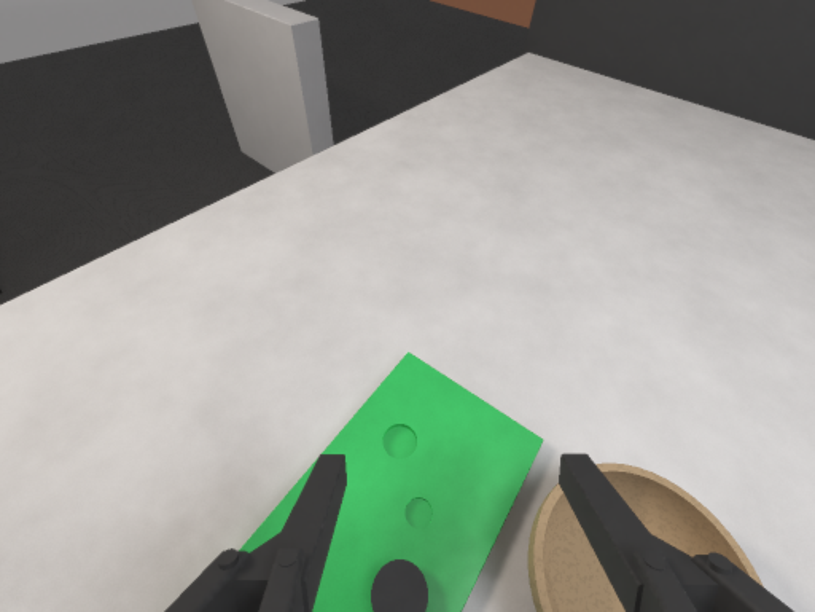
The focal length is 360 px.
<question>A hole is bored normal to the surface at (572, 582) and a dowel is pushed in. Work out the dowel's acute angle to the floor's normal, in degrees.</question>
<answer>0°</answer>
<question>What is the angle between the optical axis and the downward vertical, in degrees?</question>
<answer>38°</answer>
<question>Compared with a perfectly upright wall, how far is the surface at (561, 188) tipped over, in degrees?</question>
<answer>90°</answer>
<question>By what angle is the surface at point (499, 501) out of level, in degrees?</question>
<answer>0°</answer>
